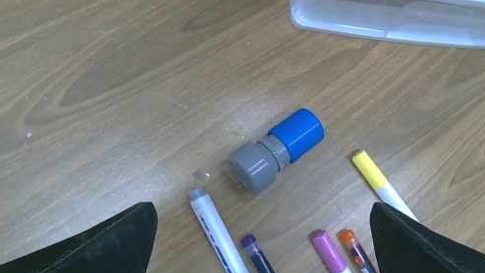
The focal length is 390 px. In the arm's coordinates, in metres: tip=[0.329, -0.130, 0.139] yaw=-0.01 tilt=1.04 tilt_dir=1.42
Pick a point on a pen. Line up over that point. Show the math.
Pen: at (202, 205)
Going straight down, the gripper lands at: (226, 216)
Offset right in the picture ≈ -0.017 m
Offset up in the picture ≈ 0.007 m
Picture right, in the arm's axes = (cos(yaw), sin(yaw)) = (cos(-0.01), sin(-0.01)) = (1.000, -0.010)
Picture up, in the arm's axes = (-sin(yaw), cos(yaw)) = (0.010, 1.000)
Move = offset right × picture right + offset up × picture up = -0.017 × (1.000, -0.010) + 0.007 × (0.010, 1.000) = (-0.017, 0.007) m
Target = tip + move = (0.329, -0.130) + (-0.017, 0.007) = (0.312, -0.123) m
Distance to move = √((-0.017)² + 0.007²) = 0.018 m
Lined up already (within 0.02 m)? 0.018 < 0.02, so yes
